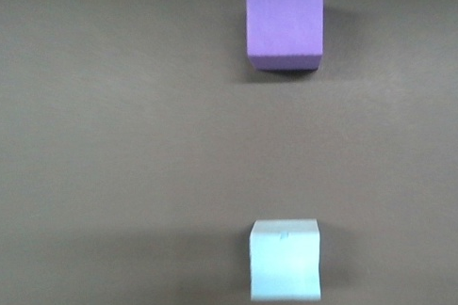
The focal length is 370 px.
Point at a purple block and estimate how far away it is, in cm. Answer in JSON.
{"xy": [284, 1], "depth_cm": 28.9}
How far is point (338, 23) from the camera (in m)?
0.346
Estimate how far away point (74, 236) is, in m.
0.387
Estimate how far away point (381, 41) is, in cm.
34.7
